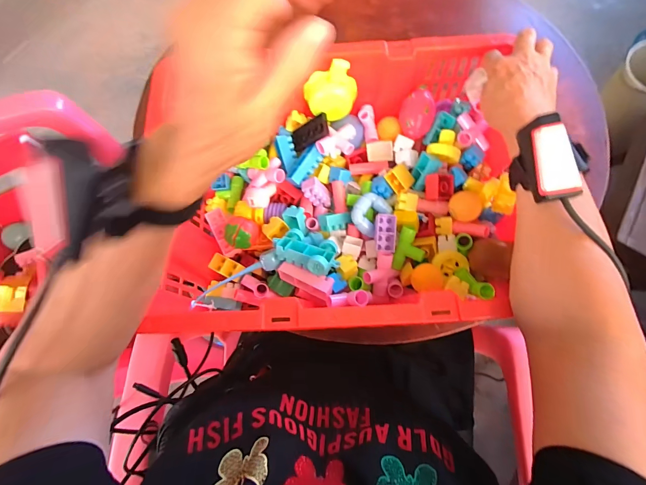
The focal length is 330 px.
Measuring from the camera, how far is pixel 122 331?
10.09 inches

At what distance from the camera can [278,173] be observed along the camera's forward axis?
45.9cm

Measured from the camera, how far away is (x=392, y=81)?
1.459ft

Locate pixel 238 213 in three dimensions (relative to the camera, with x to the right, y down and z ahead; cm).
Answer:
(-11.9, -4.1, 46.3)

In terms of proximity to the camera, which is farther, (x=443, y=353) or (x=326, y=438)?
(x=443, y=353)

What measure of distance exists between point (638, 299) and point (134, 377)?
1252 mm

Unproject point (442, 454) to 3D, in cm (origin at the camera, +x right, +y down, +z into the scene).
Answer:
(9.9, 17.5, 27.3)

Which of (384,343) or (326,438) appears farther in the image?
(384,343)

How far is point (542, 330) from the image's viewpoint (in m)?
0.264

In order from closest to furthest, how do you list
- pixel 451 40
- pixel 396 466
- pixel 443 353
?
pixel 396 466 < pixel 451 40 < pixel 443 353

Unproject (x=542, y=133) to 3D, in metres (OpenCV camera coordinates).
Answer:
(0.180, -0.089, 0.271)

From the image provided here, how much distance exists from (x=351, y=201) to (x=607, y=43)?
157.4 cm

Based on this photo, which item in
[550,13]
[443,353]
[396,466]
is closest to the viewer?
[396,466]

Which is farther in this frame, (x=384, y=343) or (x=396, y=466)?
(x=384, y=343)

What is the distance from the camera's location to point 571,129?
1.847 ft

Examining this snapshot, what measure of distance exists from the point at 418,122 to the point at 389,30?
29.8cm

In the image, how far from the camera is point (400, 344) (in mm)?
450

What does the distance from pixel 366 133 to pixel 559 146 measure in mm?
262

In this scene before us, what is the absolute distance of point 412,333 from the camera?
0.452 metres

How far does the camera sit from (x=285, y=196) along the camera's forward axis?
46.8 centimetres

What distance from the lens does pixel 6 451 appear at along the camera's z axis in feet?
0.689

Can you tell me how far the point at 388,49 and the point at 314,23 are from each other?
0.303m

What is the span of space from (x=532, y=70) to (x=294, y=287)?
36.2cm
